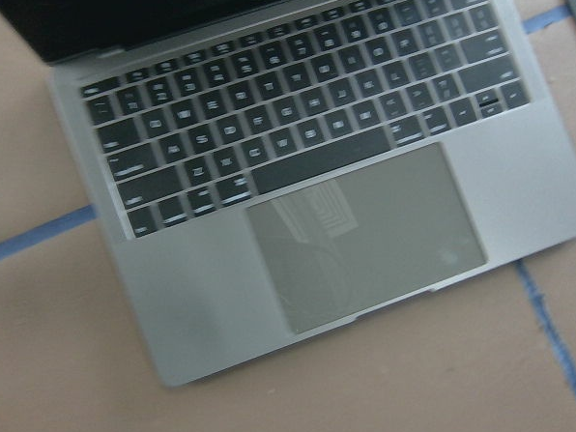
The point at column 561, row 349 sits 291mm from the camera.
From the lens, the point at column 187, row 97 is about 274mm away.
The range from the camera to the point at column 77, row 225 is 273mm.
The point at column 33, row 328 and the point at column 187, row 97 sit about 168mm from each other.
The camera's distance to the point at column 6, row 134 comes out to 276mm.
